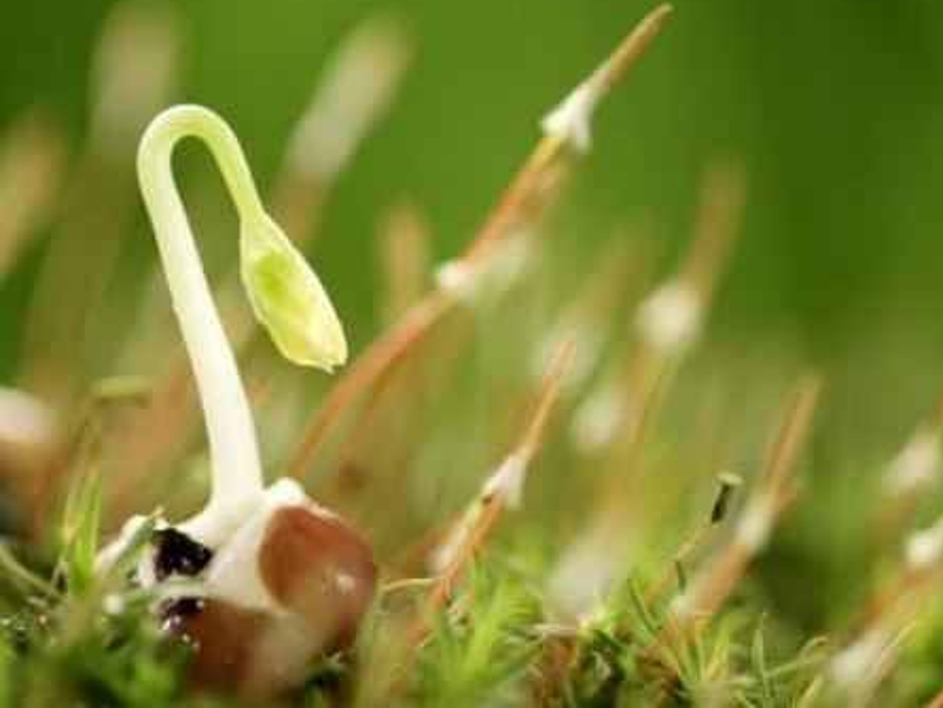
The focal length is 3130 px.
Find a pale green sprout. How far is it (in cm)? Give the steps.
Position in the image: (202, 323)
Opposite edges: (198, 107), (257, 505)
Size in the image = sqrt((257 - 198)^2 + (505 - 107)^2) = 402 px
Real size ≈ 2.1 cm
Distance = focal length * real size / size in the image = 3130 * 2.1 / 402 = 16.4 cm
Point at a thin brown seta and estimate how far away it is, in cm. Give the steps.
Position in the image: (471, 257)
Opposite edges: (289, 473), (666, 7)
Size in the image = sqrt((666 - 289)^2 + (473 - 7)^2) = 599 px
Real size ≈ 3.6 cm
Distance = focal length * real size / size in the image = 3130 * 3.6 / 599 = 18.8 cm
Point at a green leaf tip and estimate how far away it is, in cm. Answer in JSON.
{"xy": [289, 297], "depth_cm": 16.8}
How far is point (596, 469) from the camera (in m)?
0.218
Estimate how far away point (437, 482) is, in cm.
23.4
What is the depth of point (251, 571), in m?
0.159
